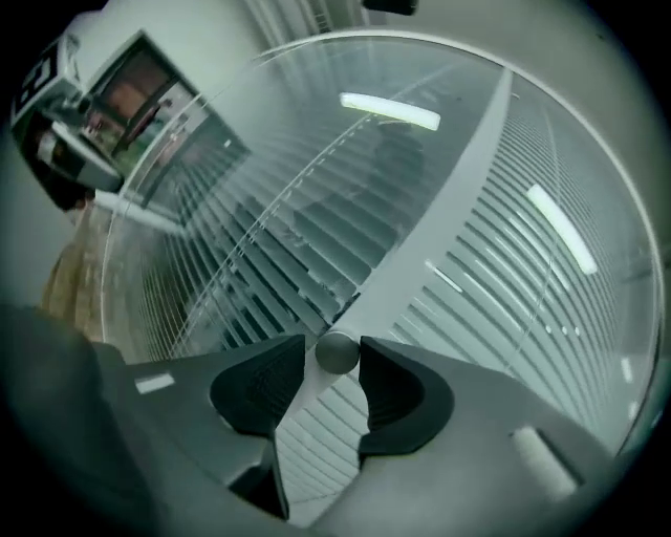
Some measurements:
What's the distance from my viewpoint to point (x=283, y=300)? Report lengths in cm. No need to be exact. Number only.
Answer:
16
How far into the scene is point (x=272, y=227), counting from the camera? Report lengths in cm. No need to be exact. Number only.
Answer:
19
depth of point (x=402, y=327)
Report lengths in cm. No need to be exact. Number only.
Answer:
13
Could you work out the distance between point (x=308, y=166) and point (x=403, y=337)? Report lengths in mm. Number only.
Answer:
234
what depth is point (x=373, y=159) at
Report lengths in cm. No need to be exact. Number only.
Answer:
18
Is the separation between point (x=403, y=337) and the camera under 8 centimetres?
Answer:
Nope
